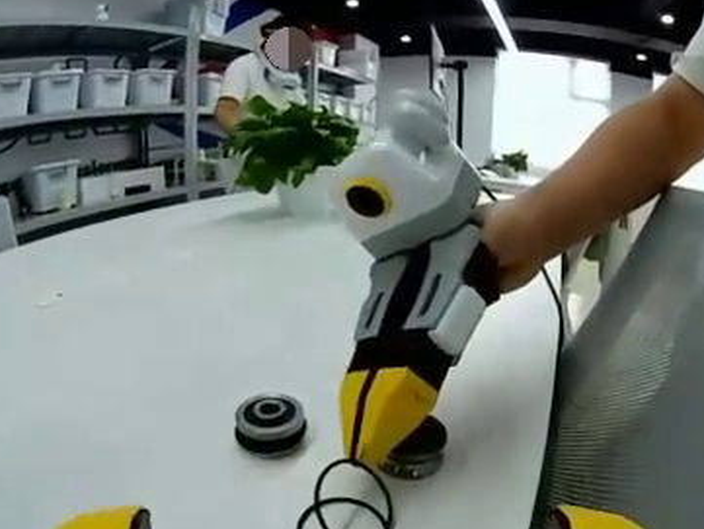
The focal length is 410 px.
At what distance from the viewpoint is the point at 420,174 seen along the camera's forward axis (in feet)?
0.699

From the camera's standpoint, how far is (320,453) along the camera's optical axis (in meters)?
0.224

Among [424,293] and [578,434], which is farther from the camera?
[578,434]

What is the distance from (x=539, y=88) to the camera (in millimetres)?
4846

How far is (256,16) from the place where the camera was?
3.410m

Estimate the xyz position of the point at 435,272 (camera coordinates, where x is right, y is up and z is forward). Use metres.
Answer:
(0.045, -0.004, 0.220)

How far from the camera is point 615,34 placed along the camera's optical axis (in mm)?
3643

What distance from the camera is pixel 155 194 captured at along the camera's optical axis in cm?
238.5

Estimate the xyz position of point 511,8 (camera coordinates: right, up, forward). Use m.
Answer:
(1.816, 3.137, 3.990)

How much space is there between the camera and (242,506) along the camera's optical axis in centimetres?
18.1

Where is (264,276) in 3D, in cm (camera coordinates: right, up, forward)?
(-12.0, -1.4, 55.7)

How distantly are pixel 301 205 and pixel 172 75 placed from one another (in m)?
1.821

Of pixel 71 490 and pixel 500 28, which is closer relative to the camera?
pixel 71 490

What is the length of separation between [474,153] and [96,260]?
17.734 feet

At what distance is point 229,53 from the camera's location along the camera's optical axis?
2766 mm

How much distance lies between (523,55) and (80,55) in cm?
516.2

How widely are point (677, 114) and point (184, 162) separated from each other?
115.64 inches

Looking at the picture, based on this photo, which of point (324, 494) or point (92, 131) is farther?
point (92, 131)

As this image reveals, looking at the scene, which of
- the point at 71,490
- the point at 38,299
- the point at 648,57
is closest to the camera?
the point at 71,490

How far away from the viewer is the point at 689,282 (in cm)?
21.1

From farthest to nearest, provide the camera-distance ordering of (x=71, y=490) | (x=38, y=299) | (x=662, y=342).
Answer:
(x=38, y=299), (x=662, y=342), (x=71, y=490)

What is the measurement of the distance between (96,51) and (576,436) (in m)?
2.998

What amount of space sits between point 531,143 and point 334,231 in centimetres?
506.6
